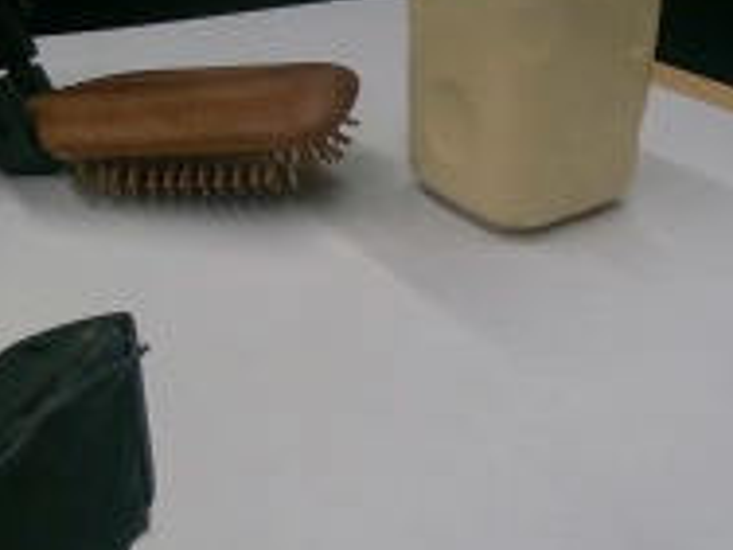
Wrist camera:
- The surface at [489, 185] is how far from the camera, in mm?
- Approximately 333 mm.
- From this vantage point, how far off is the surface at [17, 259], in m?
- Approximately 0.332 m.
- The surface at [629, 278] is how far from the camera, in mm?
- Approximately 313 mm.
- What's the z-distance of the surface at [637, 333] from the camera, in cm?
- Approximately 28.2 cm.
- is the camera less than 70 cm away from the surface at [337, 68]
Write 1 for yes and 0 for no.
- 1
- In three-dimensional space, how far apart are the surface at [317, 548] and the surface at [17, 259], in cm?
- Approximately 18.5 cm.
